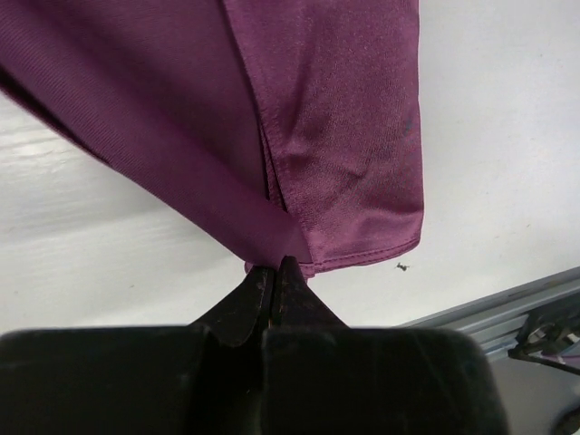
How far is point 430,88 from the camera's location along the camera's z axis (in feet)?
0.585

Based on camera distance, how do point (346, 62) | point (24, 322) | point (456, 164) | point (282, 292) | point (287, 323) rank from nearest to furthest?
1. point (287, 323)
2. point (282, 292)
3. point (346, 62)
4. point (24, 322)
5. point (456, 164)

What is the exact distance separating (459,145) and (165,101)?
0.162m

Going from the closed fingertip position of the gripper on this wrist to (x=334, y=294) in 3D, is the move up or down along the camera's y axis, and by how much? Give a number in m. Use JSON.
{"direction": "down", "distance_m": 0.033}

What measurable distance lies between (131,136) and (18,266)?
86 mm

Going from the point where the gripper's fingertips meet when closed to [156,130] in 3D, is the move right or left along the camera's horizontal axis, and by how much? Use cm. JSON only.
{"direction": "left", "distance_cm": 4.8}

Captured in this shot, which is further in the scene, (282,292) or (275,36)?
(275,36)

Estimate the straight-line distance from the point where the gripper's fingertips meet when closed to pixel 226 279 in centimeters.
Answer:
6.5

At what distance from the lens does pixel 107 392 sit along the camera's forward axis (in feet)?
0.101

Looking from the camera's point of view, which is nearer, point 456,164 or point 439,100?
point 439,100

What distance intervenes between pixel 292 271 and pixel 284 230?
0.204 feet

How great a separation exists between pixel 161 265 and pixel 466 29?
0.624ft

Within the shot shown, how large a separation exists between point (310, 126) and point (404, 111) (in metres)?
0.049

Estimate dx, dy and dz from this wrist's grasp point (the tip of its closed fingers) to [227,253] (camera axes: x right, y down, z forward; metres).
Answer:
(-0.030, 0.001, 0.045)

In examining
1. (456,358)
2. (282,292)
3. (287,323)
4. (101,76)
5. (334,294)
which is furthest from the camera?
(334,294)

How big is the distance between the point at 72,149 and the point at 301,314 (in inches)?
4.59

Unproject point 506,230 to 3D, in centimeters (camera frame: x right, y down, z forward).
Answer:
(16.6, 0.6, 27.3)

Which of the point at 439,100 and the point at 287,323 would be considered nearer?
the point at 287,323

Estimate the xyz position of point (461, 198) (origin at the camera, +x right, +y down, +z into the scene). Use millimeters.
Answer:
(112, -16, 234)

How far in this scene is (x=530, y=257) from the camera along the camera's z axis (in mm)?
310

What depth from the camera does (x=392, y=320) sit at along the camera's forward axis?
290 mm

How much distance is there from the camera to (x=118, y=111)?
0.423ft

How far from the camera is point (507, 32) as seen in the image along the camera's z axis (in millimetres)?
175

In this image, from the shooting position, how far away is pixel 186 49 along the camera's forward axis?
0.132 m

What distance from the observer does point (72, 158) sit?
5.56 inches

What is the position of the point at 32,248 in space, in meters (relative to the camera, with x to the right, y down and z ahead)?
(-0.116, 0.012, 0.156)

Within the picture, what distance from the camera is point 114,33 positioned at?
12.3cm
